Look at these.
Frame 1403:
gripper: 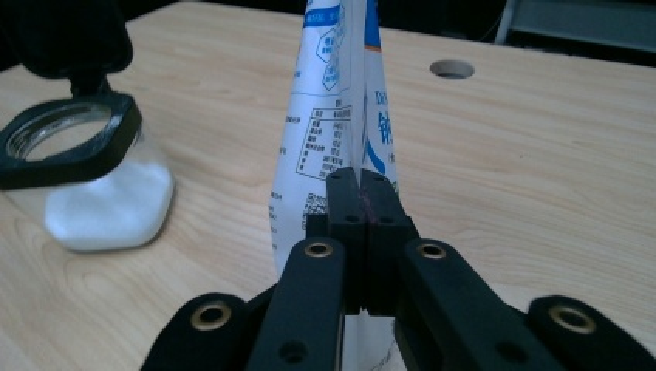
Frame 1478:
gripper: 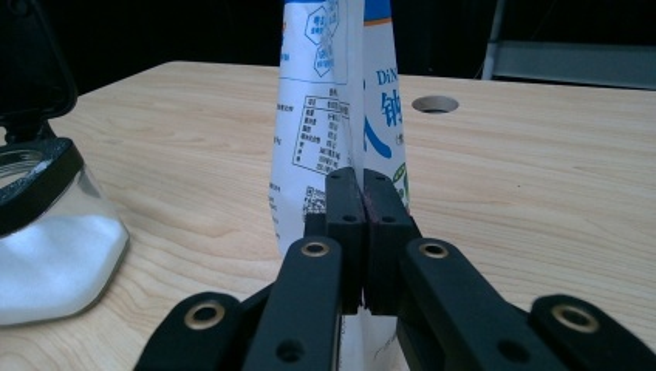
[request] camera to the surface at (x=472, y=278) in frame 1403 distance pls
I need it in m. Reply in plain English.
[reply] The surface at (x=472, y=278) in frame 1403 is at a depth of 0.063 metres.
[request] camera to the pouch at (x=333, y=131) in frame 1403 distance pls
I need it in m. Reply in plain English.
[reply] The pouch at (x=333, y=131) in frame 1403 has a depth from the camera of 0.133 metres.
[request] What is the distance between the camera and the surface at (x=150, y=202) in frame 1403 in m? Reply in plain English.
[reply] Relative to the camera, the surface at (x=150, y=202) in frame 1403 sits at a depth of 0.236 metres.
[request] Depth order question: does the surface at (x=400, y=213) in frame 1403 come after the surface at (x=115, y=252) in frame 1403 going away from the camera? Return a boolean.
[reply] false
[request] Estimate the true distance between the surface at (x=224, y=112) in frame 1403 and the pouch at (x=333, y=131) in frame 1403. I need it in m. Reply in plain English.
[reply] The distance separating the surface at (x=224, y=112) in frame 1403 and the pouch at (x=333, y=131) in frame 1403 is roughly 0.252 metres.
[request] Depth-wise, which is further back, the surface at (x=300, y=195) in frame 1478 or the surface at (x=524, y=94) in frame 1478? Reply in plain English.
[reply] Seen from the camera, of the surface at (x=300, y=195) in frame 1478 and the surface at (x=524, y=94) in frame 1478 the further one is the surface at (x=524, y=94) in frame 1478.
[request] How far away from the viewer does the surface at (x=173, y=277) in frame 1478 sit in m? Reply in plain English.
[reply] The distance from the camera to the surface at (x=173, y=277) in frame 1478 comes out to 0.211 metres.
